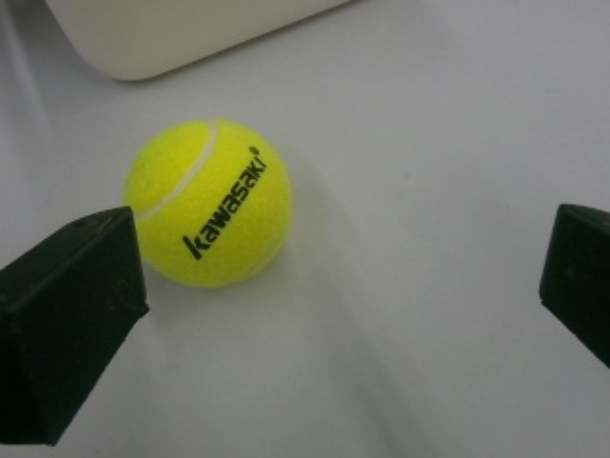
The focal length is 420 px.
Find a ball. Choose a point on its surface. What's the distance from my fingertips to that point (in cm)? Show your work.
Where the fingertips would meet: at (344, 260), depth: about 11.2 cm
Ball: at (206, 203), depth: about 13.9 cm
Ahead = object depth - fingertip depth = 13.9 - 11.2 = 2.7 cm
Right of the fingertips: about -4.4 cm
Down from the fingertips: about -1.7 cm
Total distance = sqrt(ahead^2 + right^2 + down^2) = sqrt(2.7^2 + (-4.4)^2 + (-1.7)^2) = 5.4 cm
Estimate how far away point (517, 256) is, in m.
0.195
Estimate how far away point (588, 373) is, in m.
0.170
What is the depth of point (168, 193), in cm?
13.9
